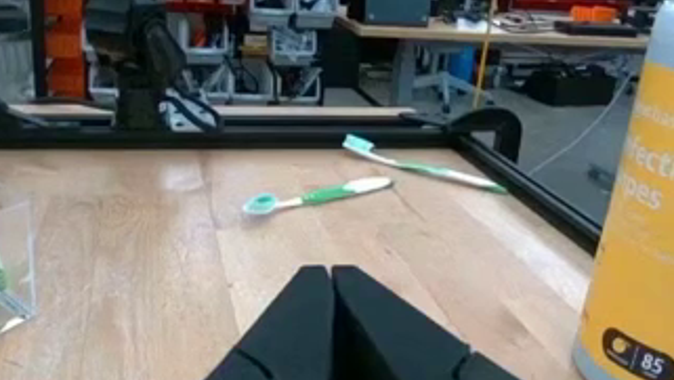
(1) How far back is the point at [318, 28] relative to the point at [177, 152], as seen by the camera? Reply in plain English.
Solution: The range offset of the point at [318, 28] beyond the point at [177, 152] is 162.7 cm.
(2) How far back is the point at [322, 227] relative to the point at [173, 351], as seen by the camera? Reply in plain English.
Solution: The range offset of the point at [322, 227] beyond the point at [173, 351] is 18.9 cm.
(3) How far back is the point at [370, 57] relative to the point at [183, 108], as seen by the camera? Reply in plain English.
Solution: The range offset of the point at [370, 57] beyond the point at [183, 108] is 409.6 cm.
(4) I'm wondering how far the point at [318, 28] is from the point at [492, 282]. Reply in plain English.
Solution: The actual distance between the point at [492, 282] and the point at [318, 28] is close to 194.6 cm.
